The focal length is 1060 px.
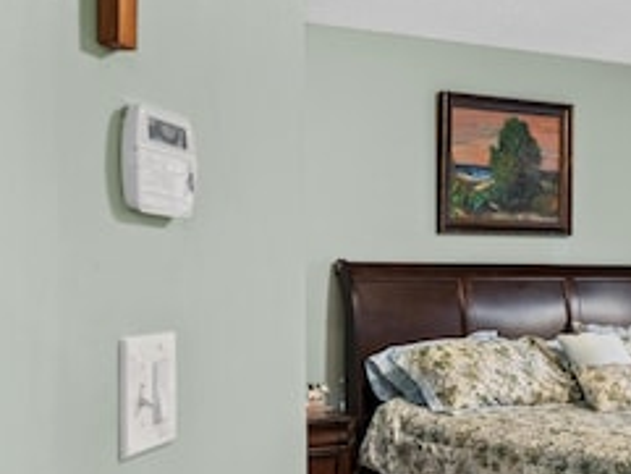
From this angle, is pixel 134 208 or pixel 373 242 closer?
pixel 134 208

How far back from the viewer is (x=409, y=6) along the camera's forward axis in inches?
198

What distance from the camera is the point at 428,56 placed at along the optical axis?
534cm

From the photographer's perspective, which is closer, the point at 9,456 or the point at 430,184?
the point at 9,456

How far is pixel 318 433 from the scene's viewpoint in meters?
4.31

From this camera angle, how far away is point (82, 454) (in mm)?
870

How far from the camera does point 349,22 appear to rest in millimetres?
5116

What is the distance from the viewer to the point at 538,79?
5647mm

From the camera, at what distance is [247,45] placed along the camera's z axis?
1241mm

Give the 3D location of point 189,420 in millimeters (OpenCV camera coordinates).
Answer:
(-128, 188, 1083)

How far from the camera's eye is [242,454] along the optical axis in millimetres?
1195

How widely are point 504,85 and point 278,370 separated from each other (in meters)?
4.48

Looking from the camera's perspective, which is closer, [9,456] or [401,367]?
[9,456]

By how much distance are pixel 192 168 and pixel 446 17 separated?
4.28 metres

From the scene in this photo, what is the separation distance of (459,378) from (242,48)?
353 cm

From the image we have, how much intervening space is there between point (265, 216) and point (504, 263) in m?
4.35

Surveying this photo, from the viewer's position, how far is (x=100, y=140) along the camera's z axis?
92 centimetres

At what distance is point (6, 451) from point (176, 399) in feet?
0.97

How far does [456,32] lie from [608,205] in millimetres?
1332

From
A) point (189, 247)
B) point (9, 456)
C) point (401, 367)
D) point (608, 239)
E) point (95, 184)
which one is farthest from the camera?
point (608, 239)

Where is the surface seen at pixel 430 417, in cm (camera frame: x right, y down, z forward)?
(49, 77, 444)

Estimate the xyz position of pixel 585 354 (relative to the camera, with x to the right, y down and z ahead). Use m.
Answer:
(1.23, 0.54, 4.76)

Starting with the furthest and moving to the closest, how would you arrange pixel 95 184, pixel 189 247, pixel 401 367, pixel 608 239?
1. pixel 608 239
2. pixel 401 367
3. pixel 189 247
4. pixel 95 184
